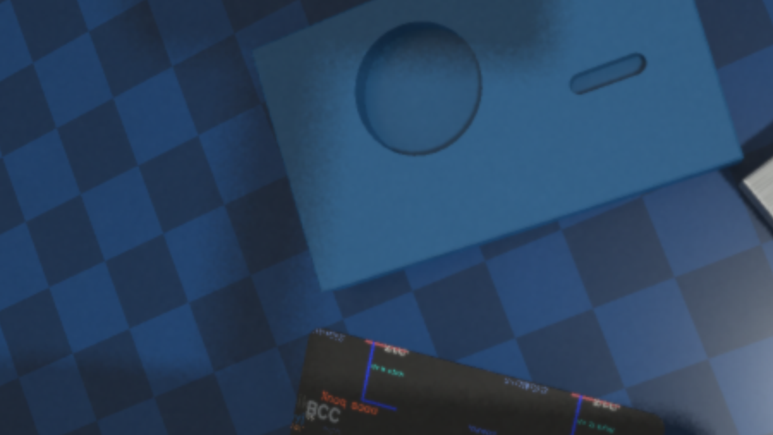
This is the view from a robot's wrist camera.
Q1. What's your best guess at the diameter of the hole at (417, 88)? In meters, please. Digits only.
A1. 0.029

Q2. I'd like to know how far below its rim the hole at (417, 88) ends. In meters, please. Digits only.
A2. 0.006

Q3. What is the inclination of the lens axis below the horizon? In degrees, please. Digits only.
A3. 71

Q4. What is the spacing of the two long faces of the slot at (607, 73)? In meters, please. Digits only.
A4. 0.004

